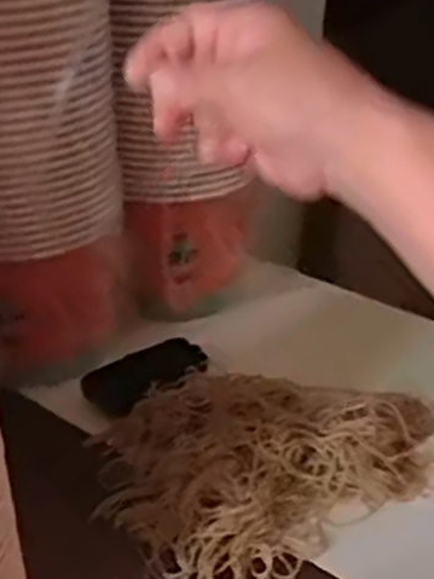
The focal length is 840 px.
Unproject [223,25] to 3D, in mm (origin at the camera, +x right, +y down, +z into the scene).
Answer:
(2, -121, 416)

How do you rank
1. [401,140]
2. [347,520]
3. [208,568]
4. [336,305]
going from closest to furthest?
[401,140], [208,568], [347,520], [336,305]

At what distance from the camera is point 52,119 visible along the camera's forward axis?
0.640 m

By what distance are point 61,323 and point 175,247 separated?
0.424 feet

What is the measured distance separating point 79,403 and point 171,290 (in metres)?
0.172

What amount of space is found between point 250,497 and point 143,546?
0.270 ft

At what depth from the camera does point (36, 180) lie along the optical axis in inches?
25.61

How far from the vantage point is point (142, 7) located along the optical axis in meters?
0.693

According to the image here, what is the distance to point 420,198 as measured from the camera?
0.363 meters

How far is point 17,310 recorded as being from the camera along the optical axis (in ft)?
2.412

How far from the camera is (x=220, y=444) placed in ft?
1.989

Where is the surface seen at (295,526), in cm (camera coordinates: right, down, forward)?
(5.6, 16.8, 58.3)

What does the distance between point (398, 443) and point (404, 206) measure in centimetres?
33.3

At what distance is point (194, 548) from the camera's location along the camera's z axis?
0.550 m

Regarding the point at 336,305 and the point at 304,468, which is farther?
the point at 336,305

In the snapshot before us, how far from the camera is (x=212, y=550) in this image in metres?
0.550

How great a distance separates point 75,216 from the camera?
680 mm

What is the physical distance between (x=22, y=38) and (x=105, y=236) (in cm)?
16.9

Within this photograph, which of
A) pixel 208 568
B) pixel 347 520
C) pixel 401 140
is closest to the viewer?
pixel 401 140

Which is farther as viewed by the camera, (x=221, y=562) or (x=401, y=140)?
(x=221, y=562)

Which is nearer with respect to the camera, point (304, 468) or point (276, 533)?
point (276, 533)

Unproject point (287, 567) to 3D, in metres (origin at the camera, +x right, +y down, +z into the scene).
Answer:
(0.048, 0.188, 0.553)

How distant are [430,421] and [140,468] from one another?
0.240 meters
